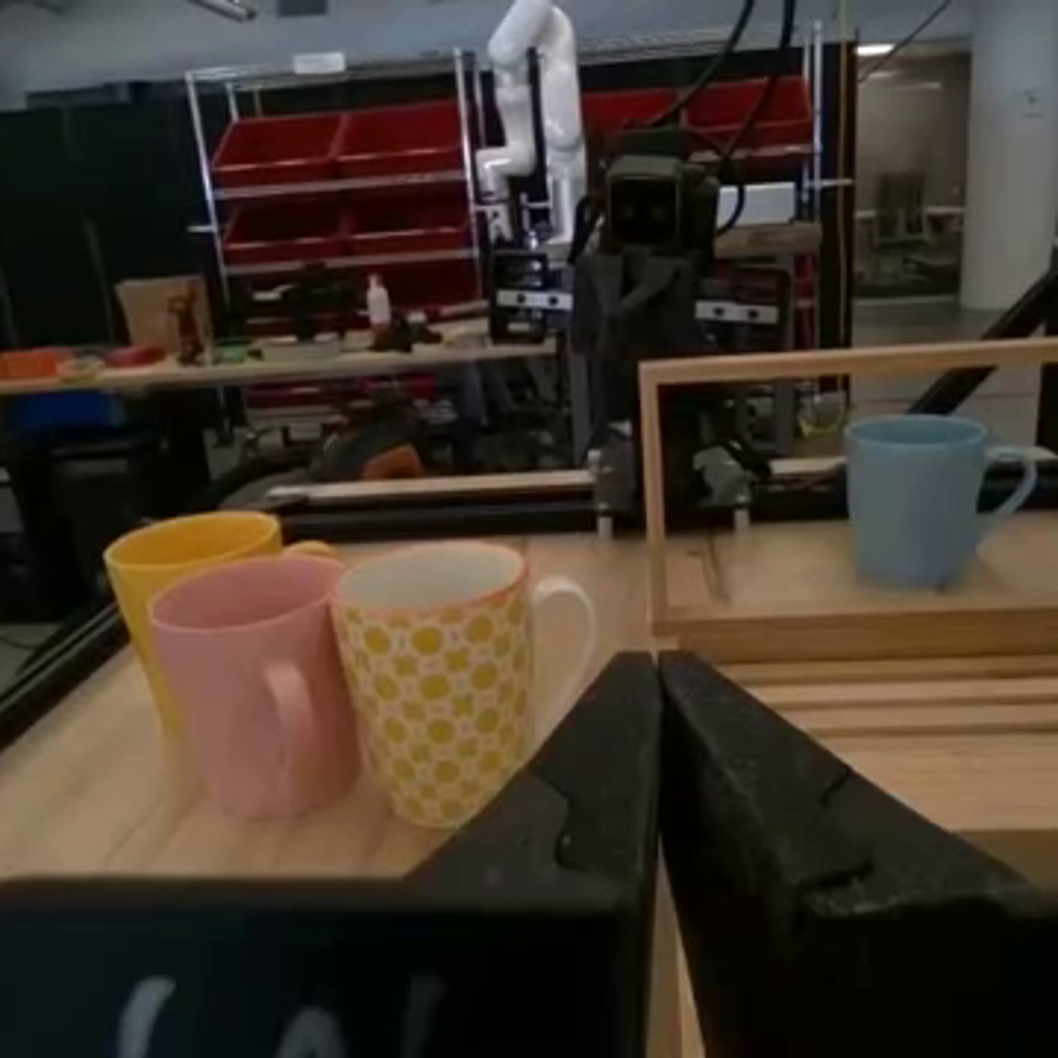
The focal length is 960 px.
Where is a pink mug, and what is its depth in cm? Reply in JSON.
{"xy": [254, 677], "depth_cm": 39.4}
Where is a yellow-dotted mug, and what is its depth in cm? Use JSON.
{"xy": [468, 703], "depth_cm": 38.6}
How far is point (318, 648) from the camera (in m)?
0.408
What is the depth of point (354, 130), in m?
4.633
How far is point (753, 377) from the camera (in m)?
0.485
